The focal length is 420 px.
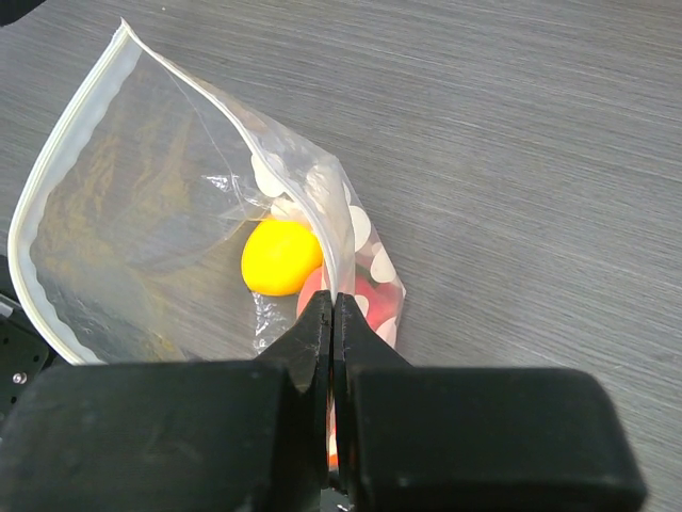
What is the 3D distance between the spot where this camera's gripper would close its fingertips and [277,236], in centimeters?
16.9

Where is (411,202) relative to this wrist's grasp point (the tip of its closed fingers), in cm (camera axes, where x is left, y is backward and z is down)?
(-6.3, -21.2, -6.4)

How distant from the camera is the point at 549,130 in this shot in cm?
35.4

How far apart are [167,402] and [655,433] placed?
1.209ft

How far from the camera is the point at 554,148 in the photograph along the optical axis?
0.35 m

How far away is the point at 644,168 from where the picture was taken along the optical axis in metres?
0.33

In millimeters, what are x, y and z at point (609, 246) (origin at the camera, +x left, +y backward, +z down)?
(-209, -325, -7)

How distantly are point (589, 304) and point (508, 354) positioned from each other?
7.3 centimetres

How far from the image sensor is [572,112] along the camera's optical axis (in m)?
0.35

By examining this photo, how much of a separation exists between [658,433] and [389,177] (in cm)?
27.7

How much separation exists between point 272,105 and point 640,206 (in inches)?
13.16

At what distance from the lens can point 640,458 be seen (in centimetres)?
29.1

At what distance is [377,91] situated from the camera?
1.283ft

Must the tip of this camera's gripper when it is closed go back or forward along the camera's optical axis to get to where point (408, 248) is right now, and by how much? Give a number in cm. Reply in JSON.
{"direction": "forward", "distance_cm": 20.4}

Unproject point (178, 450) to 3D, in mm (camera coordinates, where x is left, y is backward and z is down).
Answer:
(12, -31, 15)

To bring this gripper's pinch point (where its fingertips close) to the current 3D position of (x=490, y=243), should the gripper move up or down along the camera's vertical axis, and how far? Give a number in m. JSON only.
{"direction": "up", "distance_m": 0.028}

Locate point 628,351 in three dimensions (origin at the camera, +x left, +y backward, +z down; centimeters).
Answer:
(-21.2, -30.7, 7.1)

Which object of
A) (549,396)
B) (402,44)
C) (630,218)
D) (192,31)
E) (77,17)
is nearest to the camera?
(549,396)

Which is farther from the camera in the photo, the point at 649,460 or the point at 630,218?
the point at 630,218

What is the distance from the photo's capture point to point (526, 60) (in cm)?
37.1

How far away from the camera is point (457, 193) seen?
14.01 inches

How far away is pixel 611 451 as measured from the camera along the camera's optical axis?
0.102 feet

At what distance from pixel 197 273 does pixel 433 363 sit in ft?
0.72

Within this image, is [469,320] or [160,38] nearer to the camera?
[469,320]

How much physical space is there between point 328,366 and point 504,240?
28.7cm

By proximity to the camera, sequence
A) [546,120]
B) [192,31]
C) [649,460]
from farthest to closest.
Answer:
1. [192,31]
2. [546,120]
3. [649,460]

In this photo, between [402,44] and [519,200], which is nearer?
[519,200]
